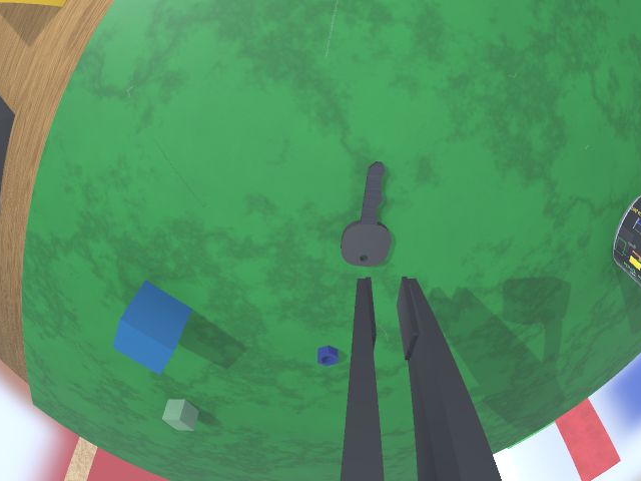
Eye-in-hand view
Is the block near (180, 415) positioned less than 40 centimeters from the arm's fingertips? True or false?
true
Determine the axial distance between the fingertips and the key.
The key is 4.5 centimeters ahead.
Along the approach axis only, how far from the fingertips to the nut?
3.3 centimeters in the pointing direction.
How far apart are the fingertips and the cube near (151, 327)?
12.4 centimeters away.
does the spot at (158, 212) fall within 30 centimeters of gripper tips
True or false?
true
Ignoring left-right and up-down, how far ahead of the fingers along the gripper's pointing direction is the spot at (542, 222)?
5.6 centimeters in the pointing direction.
Sideways adjustment for the nut?
For the nut: 2.3 centimeters left.
